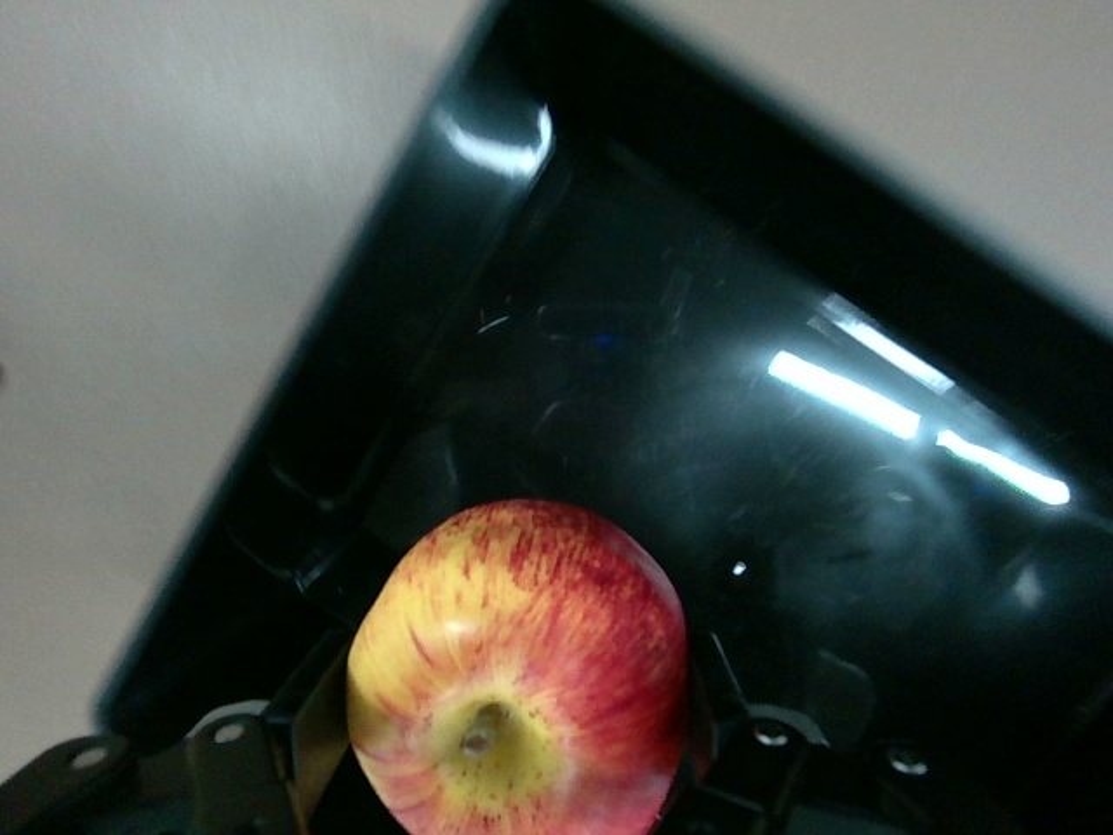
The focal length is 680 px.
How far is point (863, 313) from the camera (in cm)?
24.7
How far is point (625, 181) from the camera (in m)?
0.250
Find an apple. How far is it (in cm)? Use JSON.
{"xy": [519, 653], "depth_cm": 12.0}
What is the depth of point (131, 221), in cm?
27.0
